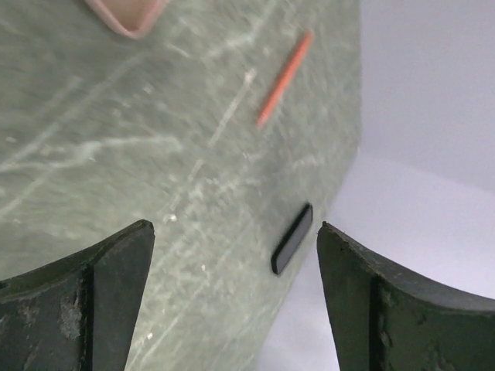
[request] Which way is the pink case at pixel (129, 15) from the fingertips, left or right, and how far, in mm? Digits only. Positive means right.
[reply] -69
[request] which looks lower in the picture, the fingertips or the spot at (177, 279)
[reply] the spot at (177, 279)
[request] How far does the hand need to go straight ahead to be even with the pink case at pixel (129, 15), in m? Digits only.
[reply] 0.132
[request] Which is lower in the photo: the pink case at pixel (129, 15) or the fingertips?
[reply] the fingertips
